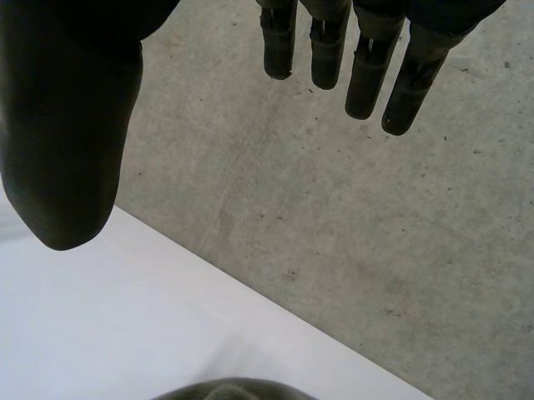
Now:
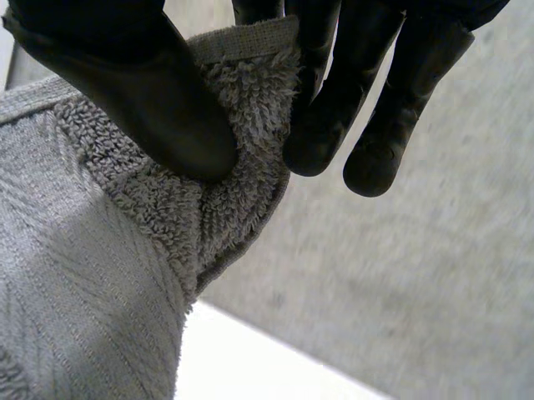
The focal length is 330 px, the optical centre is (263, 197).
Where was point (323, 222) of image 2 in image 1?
[341, 210]
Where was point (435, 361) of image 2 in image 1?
[424, 339]
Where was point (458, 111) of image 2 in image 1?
[472, 126]
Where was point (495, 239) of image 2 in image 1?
[488, 240]
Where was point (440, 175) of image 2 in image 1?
[449, 180]
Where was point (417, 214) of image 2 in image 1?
[425, 212]
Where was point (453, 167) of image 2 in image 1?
[461, 174]
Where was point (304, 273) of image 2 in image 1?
[319, 254]
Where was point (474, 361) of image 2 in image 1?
[457, 341]
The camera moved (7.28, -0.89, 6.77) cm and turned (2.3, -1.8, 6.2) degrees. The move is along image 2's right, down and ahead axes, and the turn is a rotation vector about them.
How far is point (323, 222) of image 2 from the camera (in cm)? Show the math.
Match in image 1: (341, 210)
Lens distortion: small
Corrected for the turn = (341, 210) rotated by (-2.3, 1.8, -6.2) degrees = (354, 214)
Parallax in x = 354 - 323 = 31 px
Pixels from centre = 354 - 263 = 91 px
Depth = (focal length × move right - pixels from centre × move ahead) / parallax = (330 × 7.28 - 91 × 6.77) / 31 = (2402.4 - 616.07) / 31 = 1786.33 / 31 = 57.6 cm
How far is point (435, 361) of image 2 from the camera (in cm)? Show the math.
Match in image 1: (424, 339)
Lens distortion: small
Corrected for the turn = (424, 339) rotated by (-2.3, 1.8, -6.2) degrees = (456, 338)
Parallax in y = 338 - 361 = -23 px
Pixels from centre = 338 - 197 = 141 px
Depth = (focal length × move down - pixels from centre × move ahead) / parallax = (330 × (-0.89) - 141 × 6.77) / (-23) = (-293.7 - 954.57) / (-23) = -1248.27 / (-23) = 54.3 cm
